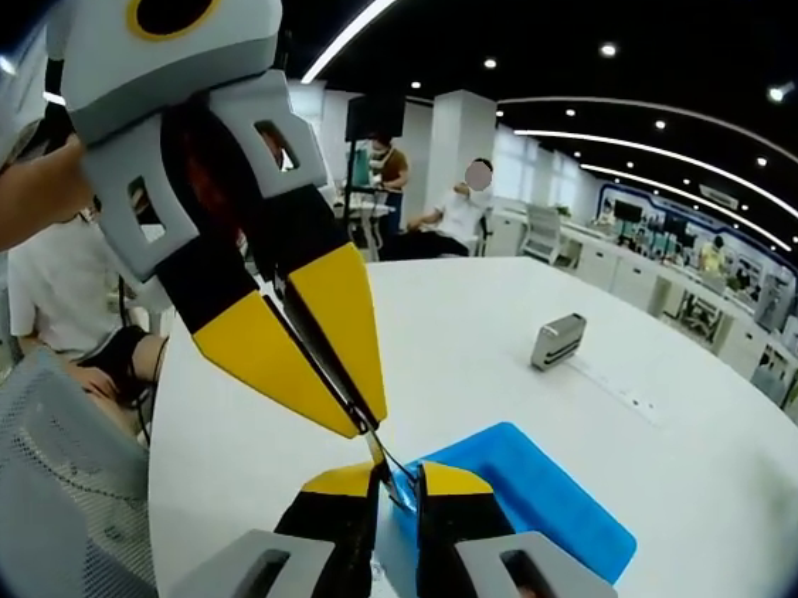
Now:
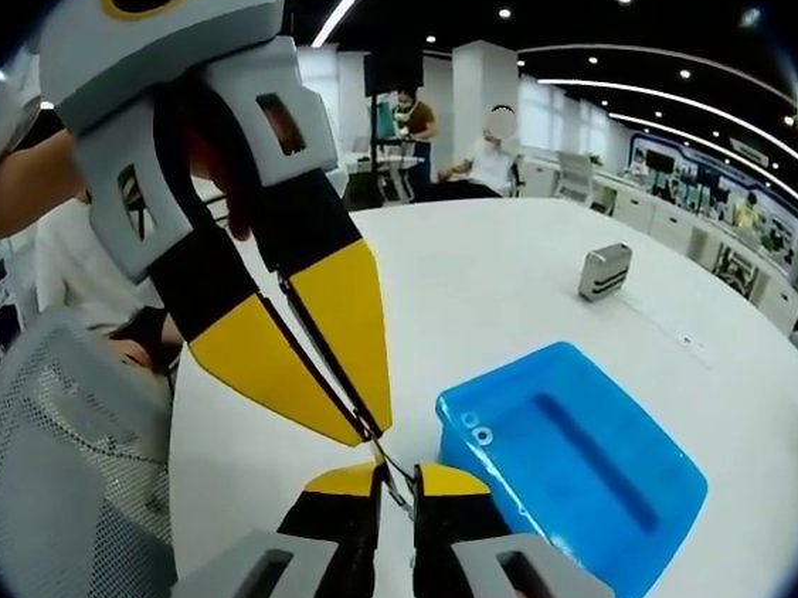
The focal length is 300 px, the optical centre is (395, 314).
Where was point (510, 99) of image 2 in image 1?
[487, 151]
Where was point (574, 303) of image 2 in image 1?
[526, 373]
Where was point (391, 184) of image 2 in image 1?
[362, 231]
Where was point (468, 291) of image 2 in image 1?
[425, 361]
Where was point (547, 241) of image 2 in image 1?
[506, 307]
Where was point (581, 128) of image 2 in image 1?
[552, 179]
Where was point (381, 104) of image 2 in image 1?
[360, 150]
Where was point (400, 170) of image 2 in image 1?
[371, 218]
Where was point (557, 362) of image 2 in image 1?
[501, 440]
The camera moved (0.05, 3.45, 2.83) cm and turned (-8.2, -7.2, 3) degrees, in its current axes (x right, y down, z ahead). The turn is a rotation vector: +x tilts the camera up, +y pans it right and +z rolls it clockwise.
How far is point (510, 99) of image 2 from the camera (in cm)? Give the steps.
In image 1: (487, 151)
Lens distortion: too large to triangulate
Estimated depth ≈ 279.1 cm
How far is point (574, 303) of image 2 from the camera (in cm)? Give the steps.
In image 1: (526, 373)
Lens distortion: too large to triangulate
Estimated depth ≈ 35.8 cm
